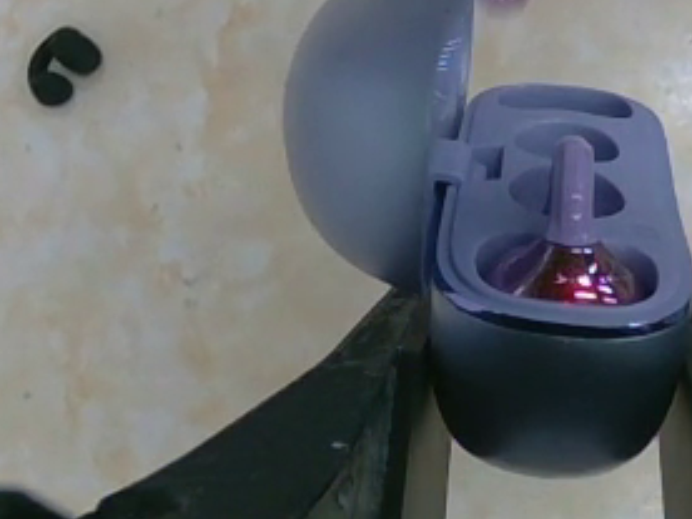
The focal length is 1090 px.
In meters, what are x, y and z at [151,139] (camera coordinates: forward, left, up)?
(0.383, 0.064, 0.041)

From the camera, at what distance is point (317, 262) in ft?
1.196

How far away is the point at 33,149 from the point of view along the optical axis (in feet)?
1.278

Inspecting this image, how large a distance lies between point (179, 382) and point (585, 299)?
27.6 centimetres

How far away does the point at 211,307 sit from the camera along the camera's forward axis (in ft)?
1.209

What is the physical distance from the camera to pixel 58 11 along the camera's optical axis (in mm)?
398

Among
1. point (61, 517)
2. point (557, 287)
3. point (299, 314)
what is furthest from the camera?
point (299, 314)

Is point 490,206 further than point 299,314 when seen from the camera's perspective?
No

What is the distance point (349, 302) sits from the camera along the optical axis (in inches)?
14.19

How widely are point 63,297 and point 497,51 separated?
0.539 feet

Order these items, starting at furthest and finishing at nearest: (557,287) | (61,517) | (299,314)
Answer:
1. (299,314)
2. (557,287)
3. (61,517)

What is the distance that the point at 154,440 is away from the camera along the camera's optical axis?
1.196 ft

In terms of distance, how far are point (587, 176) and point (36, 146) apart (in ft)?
0.999

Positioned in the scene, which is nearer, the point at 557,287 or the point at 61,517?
the point at 61,517

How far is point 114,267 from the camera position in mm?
377

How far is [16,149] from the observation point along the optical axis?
15.38 inches

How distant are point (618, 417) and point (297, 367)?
0.849 ft

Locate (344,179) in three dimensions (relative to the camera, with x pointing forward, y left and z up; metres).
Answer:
(0.114, 0.000, 0.008)

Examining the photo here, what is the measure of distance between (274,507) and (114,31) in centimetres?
33.9

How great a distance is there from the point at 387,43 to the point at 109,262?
27.1 cm

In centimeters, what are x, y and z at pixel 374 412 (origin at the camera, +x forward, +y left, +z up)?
(9.8, -0.3, -1.3)

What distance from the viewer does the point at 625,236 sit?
110 mm
